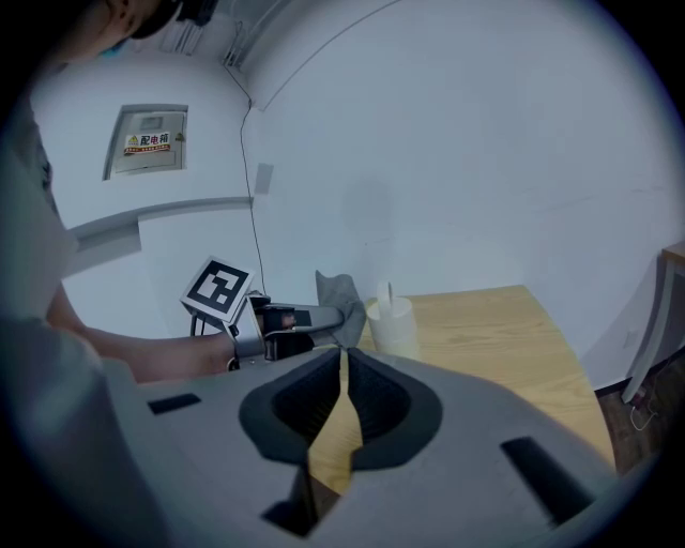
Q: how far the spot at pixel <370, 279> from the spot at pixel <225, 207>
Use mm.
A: 940
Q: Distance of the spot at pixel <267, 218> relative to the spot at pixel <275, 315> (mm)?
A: 1036
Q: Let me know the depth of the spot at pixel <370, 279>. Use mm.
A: 698
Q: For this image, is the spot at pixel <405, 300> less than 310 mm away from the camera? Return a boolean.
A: True
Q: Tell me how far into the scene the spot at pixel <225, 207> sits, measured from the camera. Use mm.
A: 809
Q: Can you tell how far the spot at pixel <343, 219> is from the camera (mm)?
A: 693
